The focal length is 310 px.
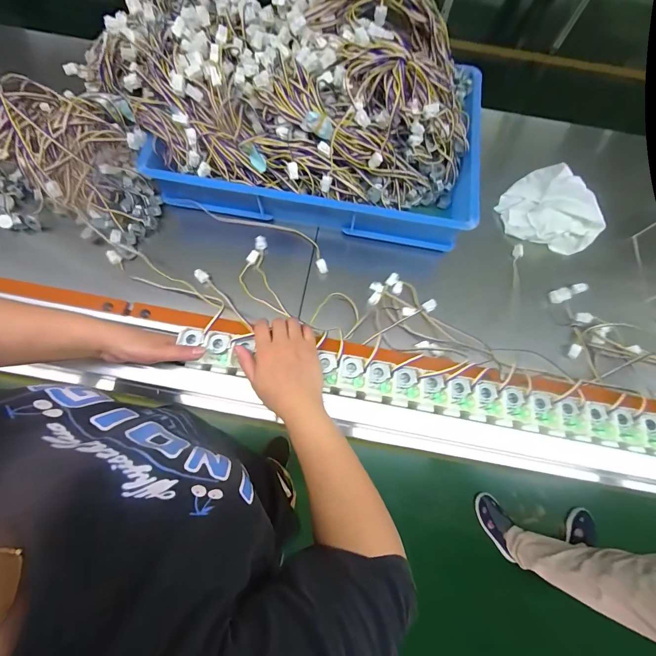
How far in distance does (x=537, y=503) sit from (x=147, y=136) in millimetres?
1612

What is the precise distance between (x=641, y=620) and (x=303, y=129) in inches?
49.68

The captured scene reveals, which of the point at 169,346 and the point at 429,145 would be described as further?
the point at 429,145

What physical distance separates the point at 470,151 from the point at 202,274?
56.4cm

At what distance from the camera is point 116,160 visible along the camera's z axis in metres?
0.620

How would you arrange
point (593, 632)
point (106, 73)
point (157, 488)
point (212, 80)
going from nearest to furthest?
point (157, 488)
point (212, 80)
point (106, 73)
point (593, 632)

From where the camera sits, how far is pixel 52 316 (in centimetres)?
33.5

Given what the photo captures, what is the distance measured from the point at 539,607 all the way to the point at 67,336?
174.6cm

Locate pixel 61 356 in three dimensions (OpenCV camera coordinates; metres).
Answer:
(-0.298, 0.032, 0.352)

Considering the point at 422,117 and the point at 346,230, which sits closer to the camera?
the point at 422,117

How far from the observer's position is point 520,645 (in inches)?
44.89

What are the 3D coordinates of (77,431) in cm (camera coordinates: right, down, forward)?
(-19.5, 8.1, 24.6)

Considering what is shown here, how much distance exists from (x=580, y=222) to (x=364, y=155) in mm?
456

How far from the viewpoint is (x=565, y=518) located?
115.4cm

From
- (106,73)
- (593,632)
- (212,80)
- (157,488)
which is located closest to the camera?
(157,488)

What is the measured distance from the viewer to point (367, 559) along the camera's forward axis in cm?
28.4

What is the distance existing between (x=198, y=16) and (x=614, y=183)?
6.815 feet

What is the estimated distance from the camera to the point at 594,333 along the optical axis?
57.8 cm

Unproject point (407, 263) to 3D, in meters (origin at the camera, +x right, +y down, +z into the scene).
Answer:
(0.169, -0.137, 0.665)

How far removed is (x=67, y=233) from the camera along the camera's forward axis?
617mm

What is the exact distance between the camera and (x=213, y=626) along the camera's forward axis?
169mm

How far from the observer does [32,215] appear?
23.20 inches

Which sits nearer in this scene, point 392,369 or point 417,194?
point 392,369
